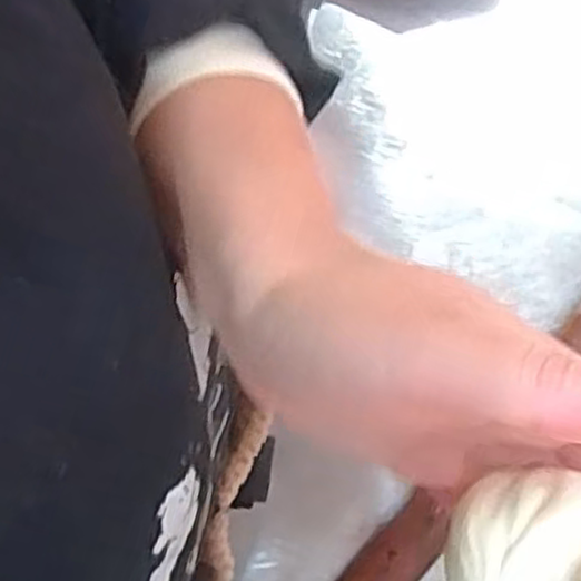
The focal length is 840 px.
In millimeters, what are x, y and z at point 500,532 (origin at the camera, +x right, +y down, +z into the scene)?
(51, 59, 207)

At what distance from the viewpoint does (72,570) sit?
208 mm

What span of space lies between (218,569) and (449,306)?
0.218 m

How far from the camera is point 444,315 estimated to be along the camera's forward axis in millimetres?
197

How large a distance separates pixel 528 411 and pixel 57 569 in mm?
116

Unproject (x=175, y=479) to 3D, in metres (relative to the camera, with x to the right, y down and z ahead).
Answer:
(-0.033, 0.054, 0.246)

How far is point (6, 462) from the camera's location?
0.186 metres

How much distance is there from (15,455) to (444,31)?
0.531m

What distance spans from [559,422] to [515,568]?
1.73 inches

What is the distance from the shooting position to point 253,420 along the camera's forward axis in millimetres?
376

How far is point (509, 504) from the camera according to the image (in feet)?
0.682

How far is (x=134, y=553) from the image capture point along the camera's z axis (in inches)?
9.07

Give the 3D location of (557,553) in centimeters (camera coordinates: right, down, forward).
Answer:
(6.2, 6.1, 19.7)

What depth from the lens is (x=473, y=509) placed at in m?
0.212

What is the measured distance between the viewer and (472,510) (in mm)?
212

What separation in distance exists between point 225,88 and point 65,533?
132mm

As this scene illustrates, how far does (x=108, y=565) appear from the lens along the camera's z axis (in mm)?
220
